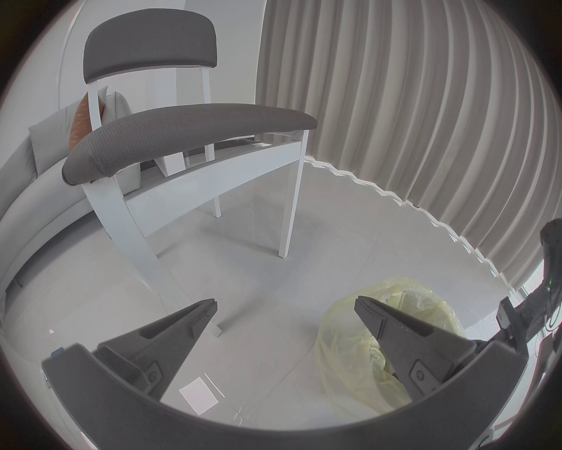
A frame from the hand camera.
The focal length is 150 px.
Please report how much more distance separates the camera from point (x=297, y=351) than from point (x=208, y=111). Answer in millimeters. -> 216 mm
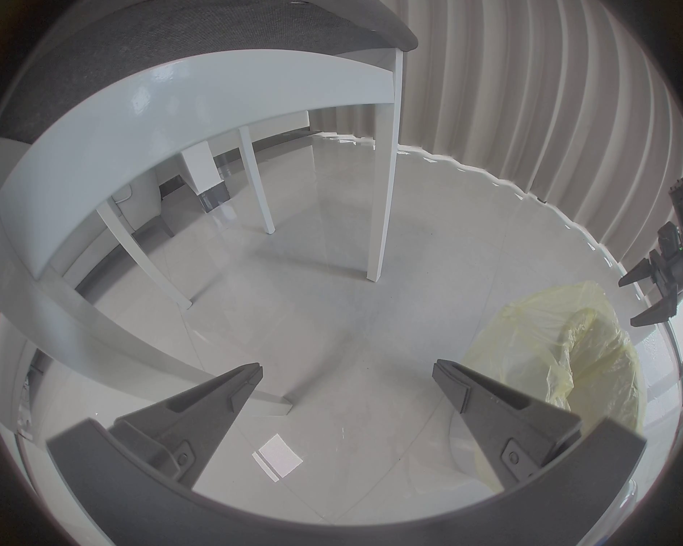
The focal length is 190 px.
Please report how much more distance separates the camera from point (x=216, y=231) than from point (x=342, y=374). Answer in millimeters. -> 304 mm
